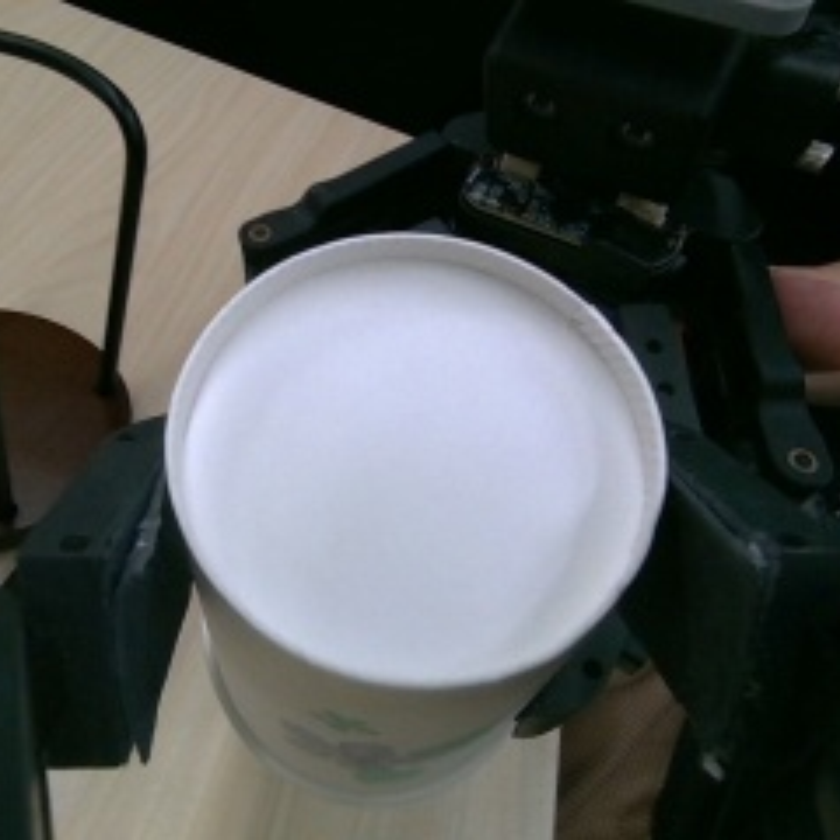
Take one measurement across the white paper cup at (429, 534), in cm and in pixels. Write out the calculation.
Actual size: about 4.8 cm
Edges: (197, 345), (569, 648)
Size in pixels = sqrt((569 - 197)^2 + (648 - 345)^2) = 480 px
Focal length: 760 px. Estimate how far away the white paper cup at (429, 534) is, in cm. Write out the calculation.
Depth = focal length * actual size / size in pixels = 760 * 4.8 / 480 = 7.6 cm
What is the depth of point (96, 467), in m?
0.09
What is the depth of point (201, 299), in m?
0.36
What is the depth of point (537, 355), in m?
0.09
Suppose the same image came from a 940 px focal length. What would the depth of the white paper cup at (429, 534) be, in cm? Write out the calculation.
Depth = focal length * actual size / size in pixels = 940 * 4.8 / 480 = 9.4 cm
